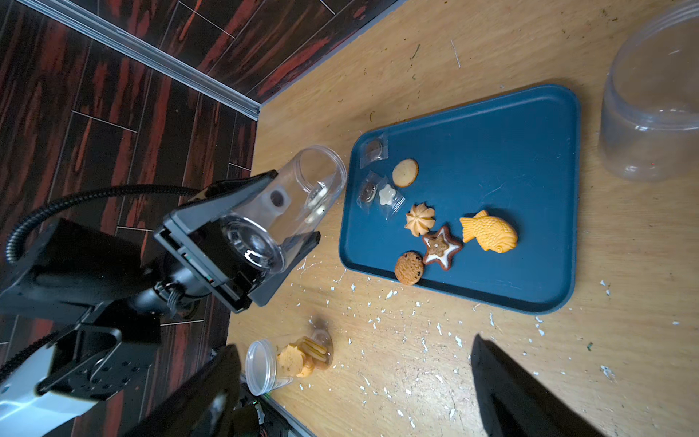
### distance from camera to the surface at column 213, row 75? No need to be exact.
The depth is 28 in.

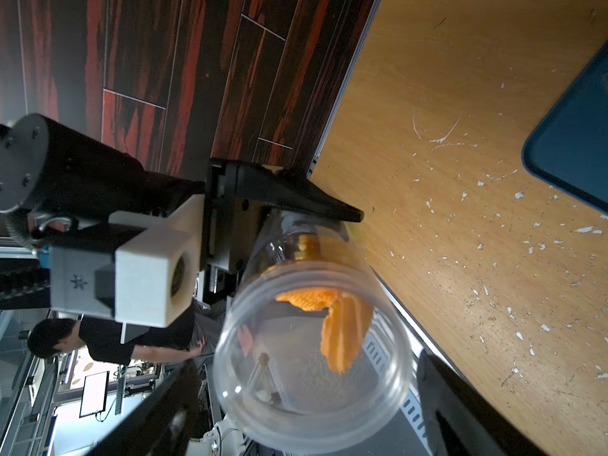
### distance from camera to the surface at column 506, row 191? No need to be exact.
The depth is 14 in.

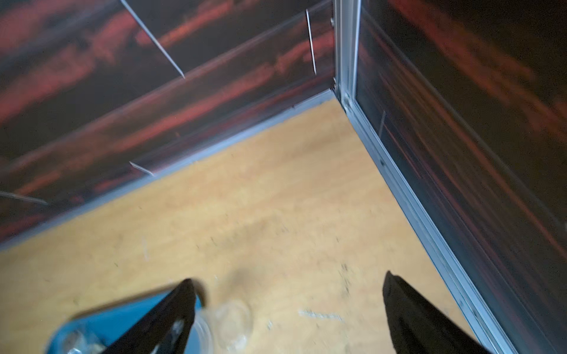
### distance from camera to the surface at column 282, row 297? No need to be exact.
The depth is 12 in.

